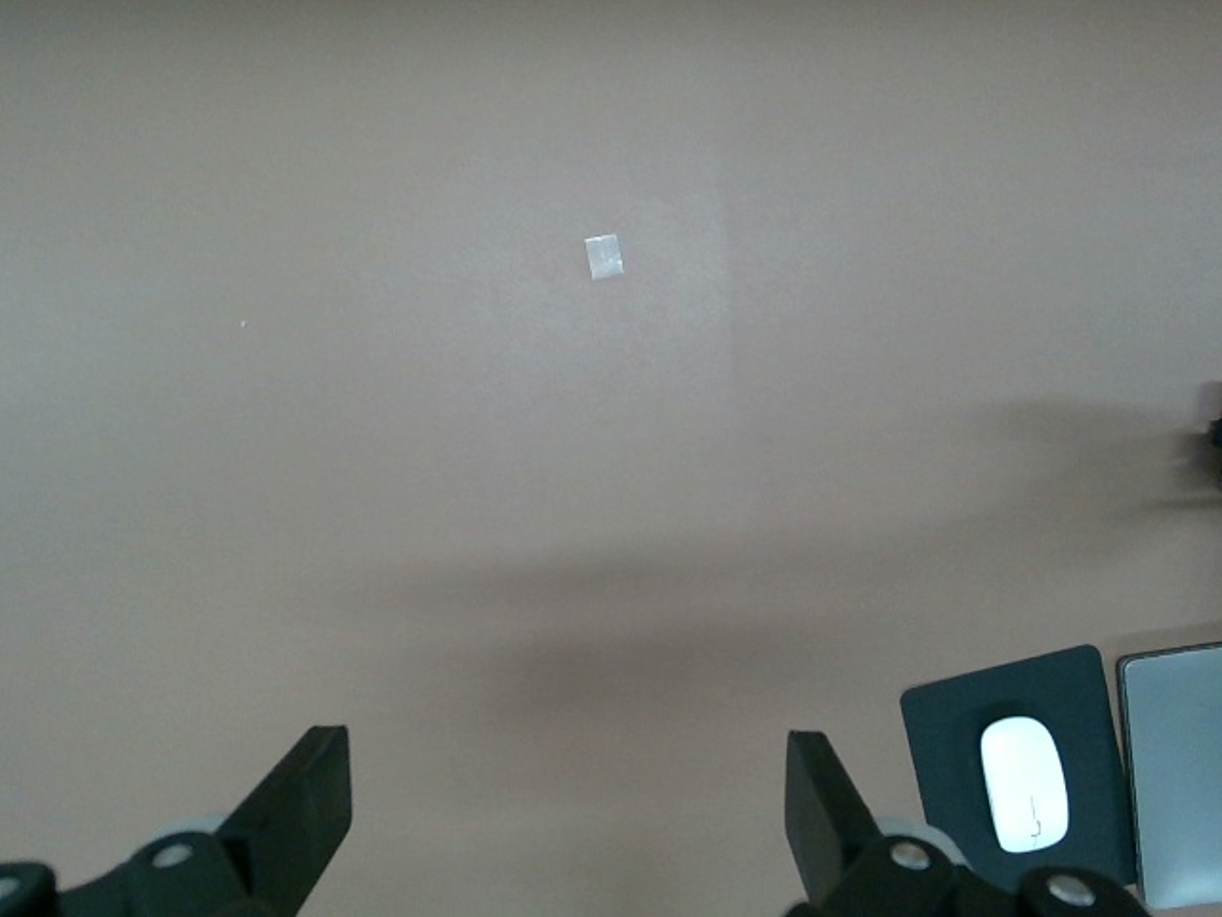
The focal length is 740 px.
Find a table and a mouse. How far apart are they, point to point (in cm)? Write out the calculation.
Table: at (562, 767), depth: about 59.3 cm
Mouse: at (1024, 782), depth: about 57.2 cm
Difference in the image plane: about 36.1 cm
Depth difference = 59.3 - 57.2 = 2.1 cm
Distance = sqrt(difference in the image plane^2 + depth difference^2) = sqrt(36.1^2 + 2.1^2) = 36.2 cm
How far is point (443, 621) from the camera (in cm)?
58.2
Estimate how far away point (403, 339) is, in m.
0.561
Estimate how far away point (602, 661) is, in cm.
58.4
